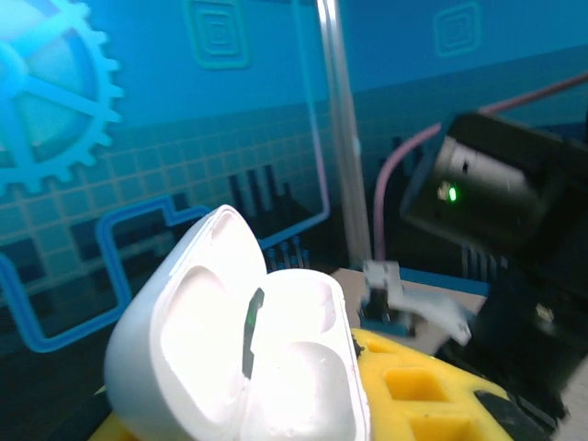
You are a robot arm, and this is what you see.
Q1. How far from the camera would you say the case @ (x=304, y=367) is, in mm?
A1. 67

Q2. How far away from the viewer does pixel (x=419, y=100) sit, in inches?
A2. 27.6

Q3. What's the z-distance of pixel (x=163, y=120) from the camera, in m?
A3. 0.551

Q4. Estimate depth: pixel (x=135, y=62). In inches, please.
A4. 20.3

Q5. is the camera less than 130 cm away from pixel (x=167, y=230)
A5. Yep

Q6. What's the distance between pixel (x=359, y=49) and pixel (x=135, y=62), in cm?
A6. 45.9

